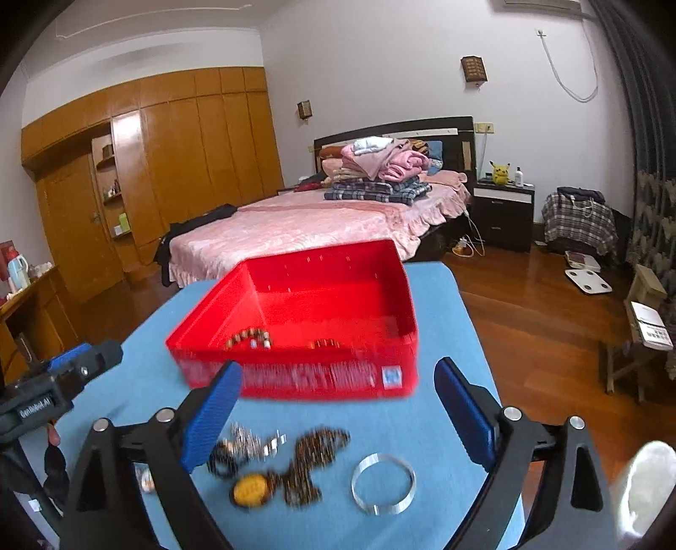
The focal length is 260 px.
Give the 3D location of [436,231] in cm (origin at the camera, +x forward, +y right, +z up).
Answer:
(149.7, 60.9, 35.5)

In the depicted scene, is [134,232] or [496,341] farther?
[134,232]

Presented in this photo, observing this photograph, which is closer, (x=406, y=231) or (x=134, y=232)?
(x=406, y=231)

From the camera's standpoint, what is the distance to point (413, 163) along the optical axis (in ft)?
4.037

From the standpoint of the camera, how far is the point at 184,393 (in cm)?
24.5

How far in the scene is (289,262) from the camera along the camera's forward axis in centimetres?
40.7

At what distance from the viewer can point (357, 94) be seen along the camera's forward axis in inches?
87.53

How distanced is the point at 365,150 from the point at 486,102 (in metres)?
1.362

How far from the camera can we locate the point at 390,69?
1.832 metres

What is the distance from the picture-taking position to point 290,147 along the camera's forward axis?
3246 mm

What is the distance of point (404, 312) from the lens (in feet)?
0.812

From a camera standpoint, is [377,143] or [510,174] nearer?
[377,143]

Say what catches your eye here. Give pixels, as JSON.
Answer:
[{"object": "red tray", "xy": [397, 296]}]

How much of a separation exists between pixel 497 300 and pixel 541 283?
1.274ft

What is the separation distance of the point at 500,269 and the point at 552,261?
51.4cm

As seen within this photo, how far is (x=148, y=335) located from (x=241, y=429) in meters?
0.308

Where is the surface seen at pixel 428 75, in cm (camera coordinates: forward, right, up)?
(164.9, 81.8, 193.3)

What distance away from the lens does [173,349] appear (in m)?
0.216
